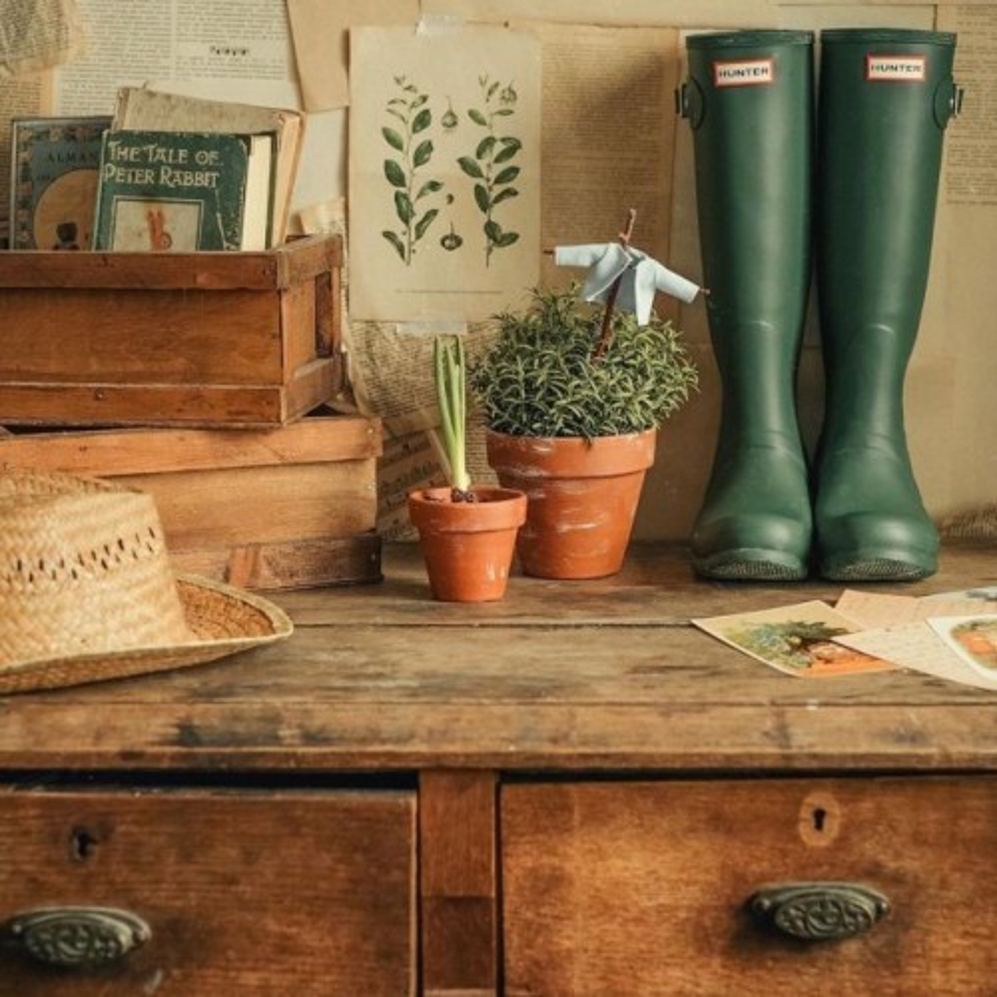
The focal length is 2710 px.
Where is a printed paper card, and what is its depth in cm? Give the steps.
Pixel: (796, 641)
Edges: (692, 621), (894, 664)
Span in the image = √((894 − 692)² + (664 − 621)²) = 207 px
Physical span ≈ 13.7 cm
Distance = focal length × physical span / span in the image = 2710 × 13.7 / 207 = 179.4 cm
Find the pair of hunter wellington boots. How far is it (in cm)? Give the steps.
Pixel: (862, 284)
Edges: (806, 575), (822, 32)
Span in the image = √((822 − 806)² + (575 − 32)²) = 543 px
Physical span ≈ 40.3 cm
Distance = focal length × physical span / span in the image = 2710 × 40.3 / 543 = 201.1 cm
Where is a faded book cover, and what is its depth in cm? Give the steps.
Pixel: (222, 120)
Edges: (122, 88), (298, 164)
Span in the image = √((298 − 122)² + (164 − 88)²) = 192 px
Physical span ≈ 14.0 cm
Distance = focal length × physical span / span in the image = 2710 × 14.0 / 192 = 197.6 cm
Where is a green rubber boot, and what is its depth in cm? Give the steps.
Pixel: (874, 288)
Edges: (866, 579), (886, 32)
Span in the image = √((886 − 866)² + (579 − 32)²) = 547 px
Physical span ≈ 40.6 cm
Distance = focal length × physical span / span in the image = 2710 × 40.6 / 547 = 201.1 cm
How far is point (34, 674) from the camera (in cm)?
167.9
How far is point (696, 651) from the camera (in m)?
1.780
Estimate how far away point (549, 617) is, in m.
1.868
